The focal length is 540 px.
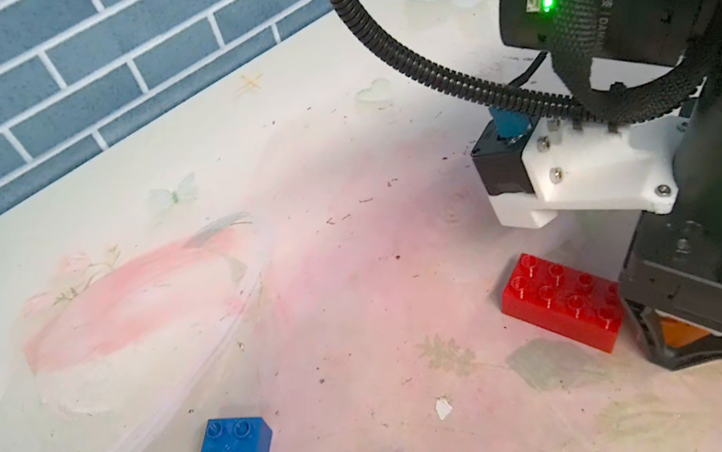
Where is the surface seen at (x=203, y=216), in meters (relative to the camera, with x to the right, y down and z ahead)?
(-0.124, -0.005, 0.427)

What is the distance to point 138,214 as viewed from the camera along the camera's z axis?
17.52 inches

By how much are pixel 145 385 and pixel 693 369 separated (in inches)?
12.56

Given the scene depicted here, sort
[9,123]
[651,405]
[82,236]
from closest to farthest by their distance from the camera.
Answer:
[651,405], [82,236], [9,123]

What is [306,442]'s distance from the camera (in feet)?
0.98

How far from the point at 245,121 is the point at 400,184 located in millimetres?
171

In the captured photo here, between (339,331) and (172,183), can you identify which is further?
(172,183)

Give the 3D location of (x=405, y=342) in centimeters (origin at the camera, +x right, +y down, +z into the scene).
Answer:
(2.7, 6.7, 32.2)

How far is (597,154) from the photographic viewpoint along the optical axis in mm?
223

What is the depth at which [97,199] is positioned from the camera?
0.47 m

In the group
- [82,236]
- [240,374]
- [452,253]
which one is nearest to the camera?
[240,374]

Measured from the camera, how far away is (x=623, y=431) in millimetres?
265

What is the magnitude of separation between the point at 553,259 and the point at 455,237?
64 millimetres

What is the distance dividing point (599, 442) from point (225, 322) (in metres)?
0.23

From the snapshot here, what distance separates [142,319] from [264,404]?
118 millimetres

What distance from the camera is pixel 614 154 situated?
0.724ft

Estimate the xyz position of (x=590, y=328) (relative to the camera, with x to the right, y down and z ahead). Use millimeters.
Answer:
(123, 52, 284)

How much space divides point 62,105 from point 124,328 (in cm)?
23.8

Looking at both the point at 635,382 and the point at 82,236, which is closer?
the point at 635,382

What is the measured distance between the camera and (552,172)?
0.761 feet

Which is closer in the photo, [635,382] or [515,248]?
[635,382]

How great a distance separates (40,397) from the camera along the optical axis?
13.96 inches

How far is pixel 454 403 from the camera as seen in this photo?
11.51 inches
